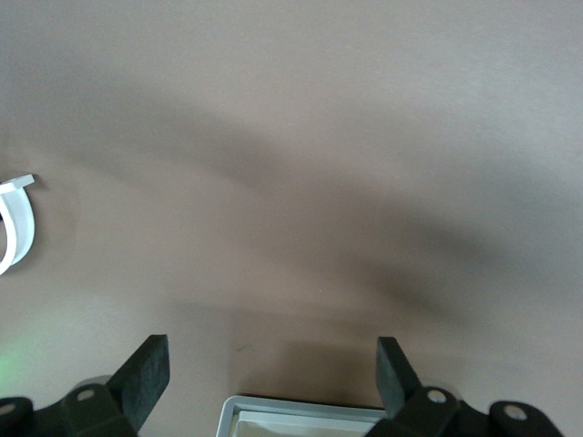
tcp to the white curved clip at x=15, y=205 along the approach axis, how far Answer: Around 15.7 centimeters
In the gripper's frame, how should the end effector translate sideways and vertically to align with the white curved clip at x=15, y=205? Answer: Left by 24.2 centimeters, up by 6.4 centimeters
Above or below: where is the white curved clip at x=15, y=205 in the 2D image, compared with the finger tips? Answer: Above
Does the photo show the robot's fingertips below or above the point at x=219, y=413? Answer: Above
